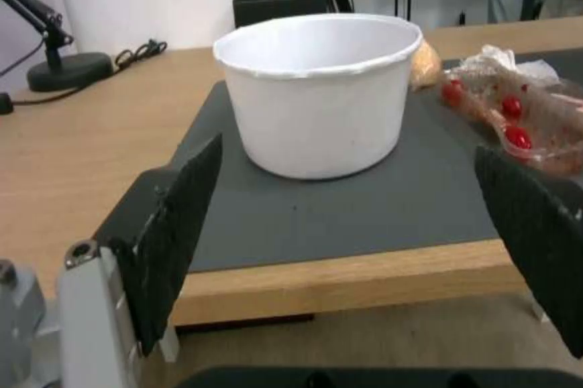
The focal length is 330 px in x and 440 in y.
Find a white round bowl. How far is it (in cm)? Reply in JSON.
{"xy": [316, 82], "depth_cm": 27.2}
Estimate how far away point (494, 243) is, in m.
0.249
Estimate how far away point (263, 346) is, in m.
1.105
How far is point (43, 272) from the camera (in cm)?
25.9
